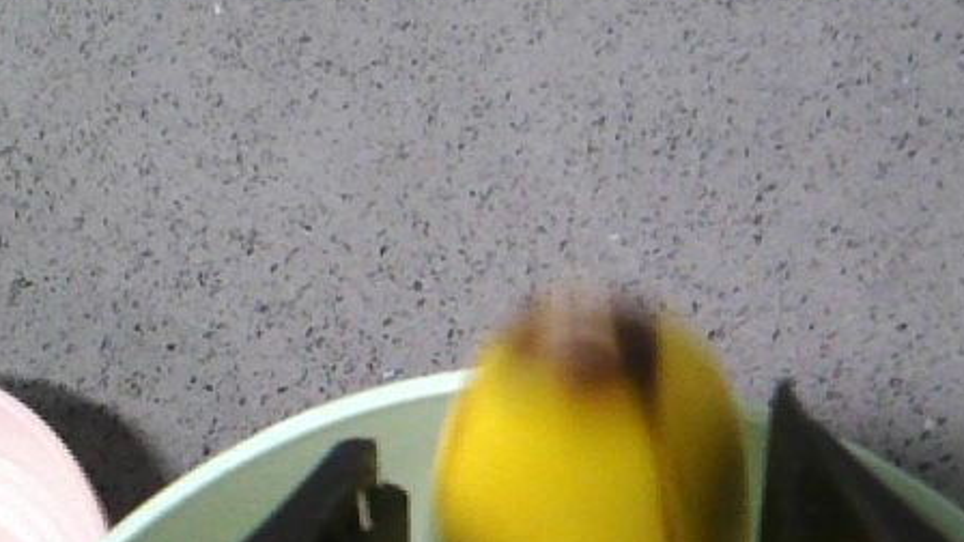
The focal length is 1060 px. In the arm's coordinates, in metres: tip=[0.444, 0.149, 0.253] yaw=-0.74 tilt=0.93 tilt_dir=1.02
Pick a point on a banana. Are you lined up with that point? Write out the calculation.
Banana: at (590, 467)
Where the gripper would land, going straight down: (584, 509)
Offset right in the picture ≈ 0.004 m
Offset up in the picture ≈ 0.000 m
Picture right, in the arm's axes = (cos(yaw), sin(yaw)) = (cos(-0.74), sin(-0.74)) = (0.738, -0.674)
Picture up, in the arm's axes = (-sin(yaw), cos(yaw)) = (0.674, 0.738)
Move = offset right * picture right + offset up * picture up = 0.004 * (0.738, -0.674) + 0.000 * (0.674, 0.738) = (0.003, -0.003) m
New position = tip + move = (0.444, 0.149) + (0.003, -0.003) = (0.447, 0.146) m
Distance to move = sqrt(0.003^2 + (-0.003)^2) = 0.004 m
Lined up (within 0.02 m)? 0.004 < 0.02, so yes
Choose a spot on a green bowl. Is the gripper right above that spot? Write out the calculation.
Green bowl: at (188, 528)
Where the gripper would land, going straight down: (584, 509)
Offset right in the picture ≈ -0.074 m
Offset up in the picture ≈ 0.014 m
Picture right, in the arm's axes = (cos(yaw), sin(yaw)) = (cos(-0.74), sin(-0.74)) = (0.738, -0.674)
Picture up, in the arm's axes = (-sin(yaw), cos(yaw)) = (0.674, 0.738)
Move = offset right * picture right + offset up * picture up = -0.074 * (0.738, -0.674) + 0.014 * (0.674, 0.738) = (-0.045, 0.060) m
New position = tip + move = (0.444, 0.149) + (-0.045, 0.060) = (0.399, 0.209) m
Distance to move = sqrt((-0.045)^2 + 0.060^2) = 0.075 m
Lined up (within 0.02 m)? 0.075 >= 0.02, so no
